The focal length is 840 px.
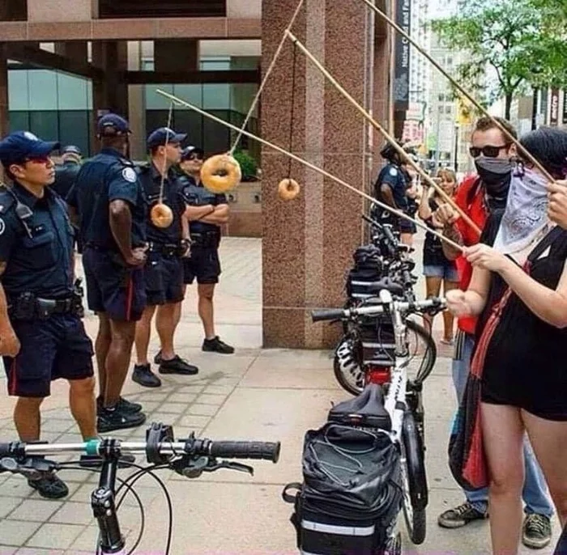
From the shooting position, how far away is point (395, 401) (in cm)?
334

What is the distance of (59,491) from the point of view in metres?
4.24

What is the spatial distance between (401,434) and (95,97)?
65.0 ft

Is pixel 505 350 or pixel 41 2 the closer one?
pixel 505 350

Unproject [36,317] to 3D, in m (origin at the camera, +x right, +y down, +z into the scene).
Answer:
(-1.20, 0.19, 4.08)

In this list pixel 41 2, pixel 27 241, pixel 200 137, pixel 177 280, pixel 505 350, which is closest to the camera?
pixel 505 350

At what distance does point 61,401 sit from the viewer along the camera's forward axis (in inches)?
234

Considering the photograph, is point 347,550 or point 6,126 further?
point 6,126

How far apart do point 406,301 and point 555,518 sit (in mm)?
1269

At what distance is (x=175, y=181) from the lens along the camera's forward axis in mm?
6340

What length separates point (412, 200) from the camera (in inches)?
456

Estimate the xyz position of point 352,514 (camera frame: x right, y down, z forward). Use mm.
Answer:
(181, 620, 2199)

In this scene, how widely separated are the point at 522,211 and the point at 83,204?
314 cm

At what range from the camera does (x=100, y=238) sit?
5.20 metres

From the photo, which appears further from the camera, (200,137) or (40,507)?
(200,137)

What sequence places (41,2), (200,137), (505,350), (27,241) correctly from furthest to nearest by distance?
(200,137)
(41,2)
(27,241)
(505,350)

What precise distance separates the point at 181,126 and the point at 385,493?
859 inches

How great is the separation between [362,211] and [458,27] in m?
17.8

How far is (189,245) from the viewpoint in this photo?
655 centimetres

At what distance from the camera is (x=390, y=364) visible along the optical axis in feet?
13.5

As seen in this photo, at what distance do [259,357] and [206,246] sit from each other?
106 centimetres

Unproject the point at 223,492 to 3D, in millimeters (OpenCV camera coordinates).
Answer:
(-311, 1109, 4332)

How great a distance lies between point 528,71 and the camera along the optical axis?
21797mm
